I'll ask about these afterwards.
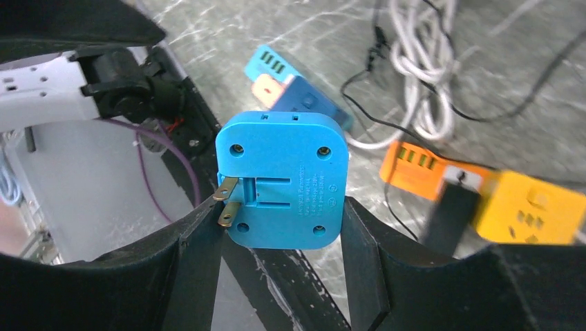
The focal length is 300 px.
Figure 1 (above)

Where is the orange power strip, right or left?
right
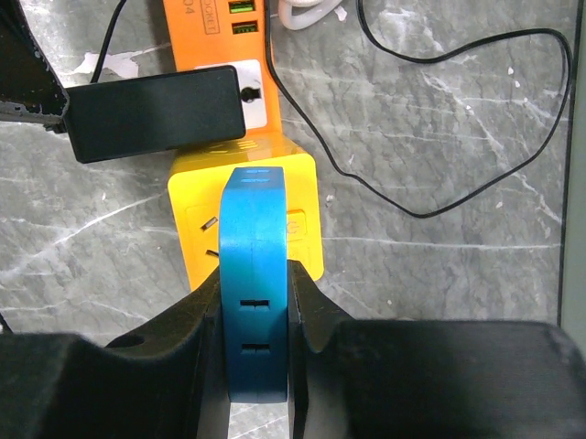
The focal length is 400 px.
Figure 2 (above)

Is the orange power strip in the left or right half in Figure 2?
left
